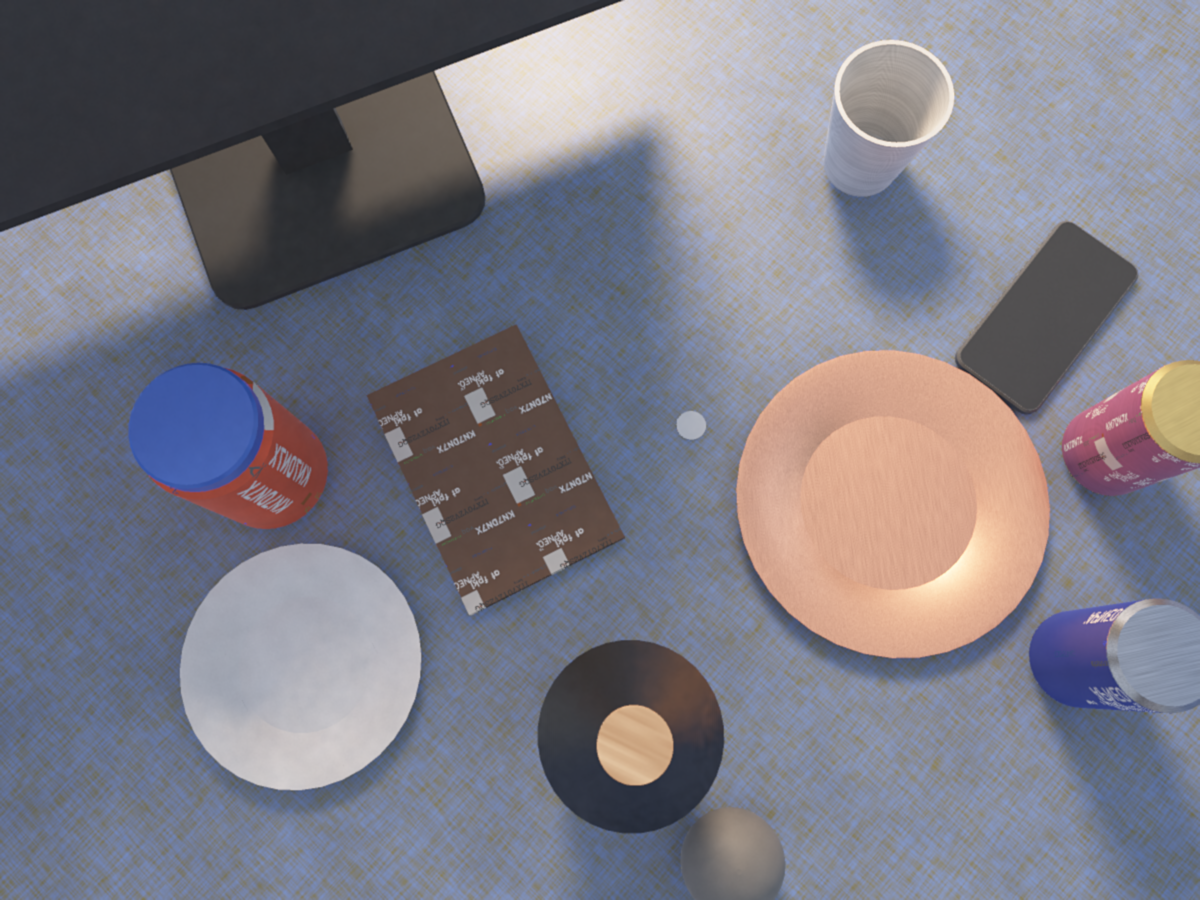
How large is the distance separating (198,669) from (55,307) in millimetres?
303

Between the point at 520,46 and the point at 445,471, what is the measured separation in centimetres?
35.5

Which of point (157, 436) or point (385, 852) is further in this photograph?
point (385, 852)

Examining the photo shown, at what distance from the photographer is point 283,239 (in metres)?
0.77

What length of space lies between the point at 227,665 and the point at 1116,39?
83.5cm

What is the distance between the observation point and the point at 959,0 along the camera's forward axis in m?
0.83

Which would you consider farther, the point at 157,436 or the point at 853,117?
the point at 853,117

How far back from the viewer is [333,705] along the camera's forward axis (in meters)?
0.70

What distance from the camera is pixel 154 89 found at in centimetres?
62.9

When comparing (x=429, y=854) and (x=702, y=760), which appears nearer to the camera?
(x=702, y=760)

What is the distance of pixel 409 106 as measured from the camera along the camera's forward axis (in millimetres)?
798

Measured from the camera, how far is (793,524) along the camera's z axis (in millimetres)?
726

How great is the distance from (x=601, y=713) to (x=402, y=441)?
0.36m

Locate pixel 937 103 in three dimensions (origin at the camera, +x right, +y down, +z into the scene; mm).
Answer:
(238, -244, 717)

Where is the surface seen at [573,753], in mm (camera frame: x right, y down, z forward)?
(-12, 133, 444)

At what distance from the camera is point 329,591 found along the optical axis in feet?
2.36

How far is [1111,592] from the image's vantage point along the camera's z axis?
72.0cm
